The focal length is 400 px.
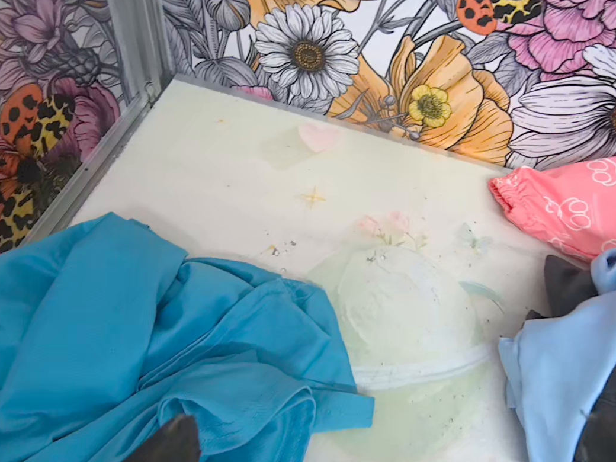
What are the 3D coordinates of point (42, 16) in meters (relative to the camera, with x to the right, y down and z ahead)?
(-0.223, -0.175, 0.398)

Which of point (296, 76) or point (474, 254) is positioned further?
point (296, 76)

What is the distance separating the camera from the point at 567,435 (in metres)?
0.270

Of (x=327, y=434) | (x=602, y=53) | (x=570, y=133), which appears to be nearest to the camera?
(x=327, y=434)

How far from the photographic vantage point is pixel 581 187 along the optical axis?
44.1 centimetres

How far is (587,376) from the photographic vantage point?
26.4 centimetres

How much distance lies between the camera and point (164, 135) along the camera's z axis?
0.484 m

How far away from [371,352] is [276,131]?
0.909ft

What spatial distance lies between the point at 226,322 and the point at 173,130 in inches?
9.65

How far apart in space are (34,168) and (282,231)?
234 millimetres

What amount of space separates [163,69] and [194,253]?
27.4cm

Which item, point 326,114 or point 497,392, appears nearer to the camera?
point 497,392

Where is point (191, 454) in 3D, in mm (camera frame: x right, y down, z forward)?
(-24, 46, 98)

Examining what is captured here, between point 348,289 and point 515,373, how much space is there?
0.554ft

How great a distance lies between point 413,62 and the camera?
472 mm

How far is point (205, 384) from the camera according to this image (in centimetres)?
28.0

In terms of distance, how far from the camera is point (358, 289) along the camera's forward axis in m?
0.399

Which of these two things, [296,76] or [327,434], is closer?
[327,434]

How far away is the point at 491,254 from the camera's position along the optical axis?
1.425ft

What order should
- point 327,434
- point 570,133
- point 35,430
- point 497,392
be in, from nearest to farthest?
point 35,430, point 327,434, point 497,392, point 570,133

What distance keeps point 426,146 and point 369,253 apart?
213 millimetres

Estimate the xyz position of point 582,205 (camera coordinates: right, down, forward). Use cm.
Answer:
(34.1, -2.9, 43.7)

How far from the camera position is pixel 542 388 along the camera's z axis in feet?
0.947
